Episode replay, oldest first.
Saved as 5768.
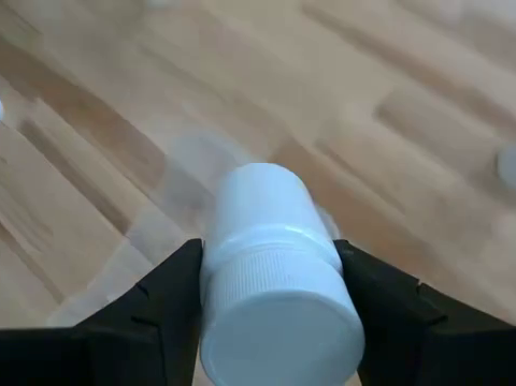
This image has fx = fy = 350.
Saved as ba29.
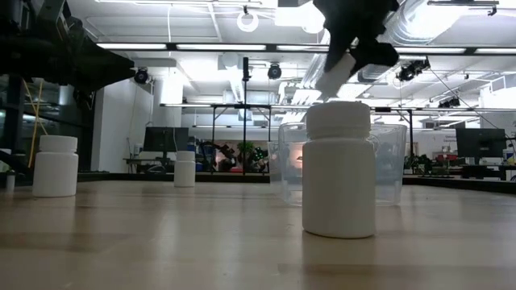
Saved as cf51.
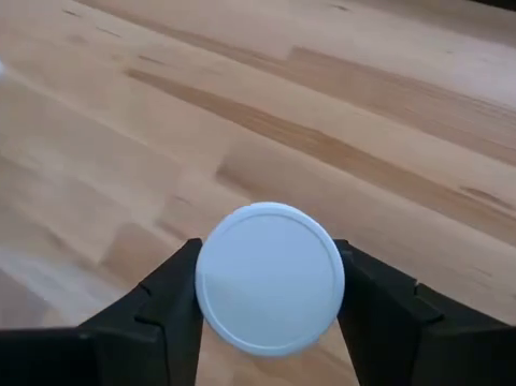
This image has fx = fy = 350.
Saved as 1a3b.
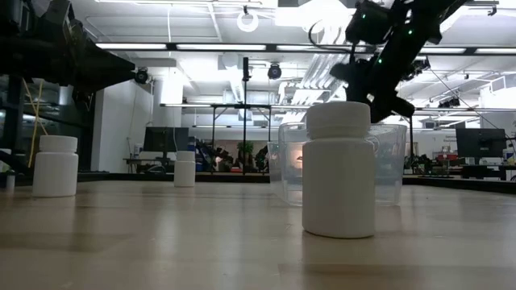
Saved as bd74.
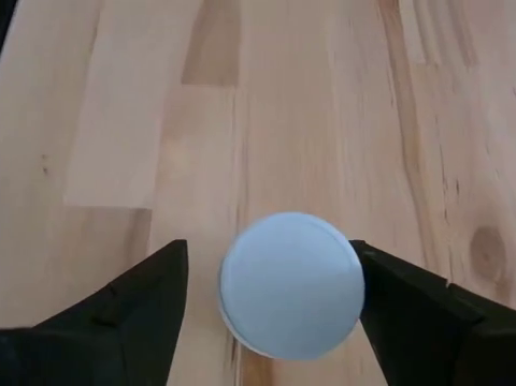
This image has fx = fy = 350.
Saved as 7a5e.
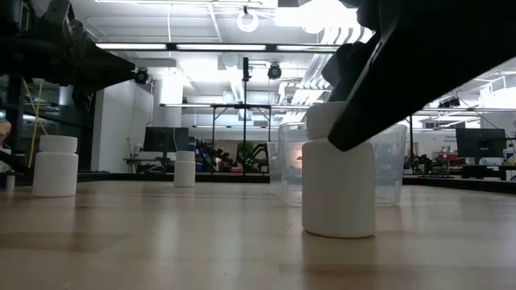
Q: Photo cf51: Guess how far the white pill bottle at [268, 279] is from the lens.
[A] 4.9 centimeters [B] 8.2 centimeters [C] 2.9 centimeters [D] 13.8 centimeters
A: B
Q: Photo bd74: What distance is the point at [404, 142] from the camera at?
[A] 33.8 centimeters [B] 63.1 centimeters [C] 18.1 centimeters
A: C
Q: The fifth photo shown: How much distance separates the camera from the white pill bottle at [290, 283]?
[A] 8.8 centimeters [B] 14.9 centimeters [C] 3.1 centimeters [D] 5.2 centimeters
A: A
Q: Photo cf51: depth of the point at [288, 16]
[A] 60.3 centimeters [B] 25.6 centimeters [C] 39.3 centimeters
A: B
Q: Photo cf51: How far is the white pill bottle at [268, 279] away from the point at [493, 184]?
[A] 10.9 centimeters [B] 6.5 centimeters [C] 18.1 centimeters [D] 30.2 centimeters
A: C
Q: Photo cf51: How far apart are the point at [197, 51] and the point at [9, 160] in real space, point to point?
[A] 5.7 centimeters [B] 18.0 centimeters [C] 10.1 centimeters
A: B
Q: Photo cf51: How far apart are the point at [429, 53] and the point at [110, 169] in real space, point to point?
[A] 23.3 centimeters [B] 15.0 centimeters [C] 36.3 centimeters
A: A
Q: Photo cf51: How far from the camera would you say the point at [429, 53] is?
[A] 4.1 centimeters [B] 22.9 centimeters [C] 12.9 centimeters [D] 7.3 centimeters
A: B
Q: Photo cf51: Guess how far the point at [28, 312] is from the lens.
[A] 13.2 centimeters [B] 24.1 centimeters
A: B
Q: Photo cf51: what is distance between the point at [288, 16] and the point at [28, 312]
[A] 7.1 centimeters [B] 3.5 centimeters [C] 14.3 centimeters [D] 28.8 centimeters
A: D
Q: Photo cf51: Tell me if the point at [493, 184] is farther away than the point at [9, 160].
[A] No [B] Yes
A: A
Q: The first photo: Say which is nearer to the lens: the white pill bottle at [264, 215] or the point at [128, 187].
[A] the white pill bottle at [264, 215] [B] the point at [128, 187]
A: A
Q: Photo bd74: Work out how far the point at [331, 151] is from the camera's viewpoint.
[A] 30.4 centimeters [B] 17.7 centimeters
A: B
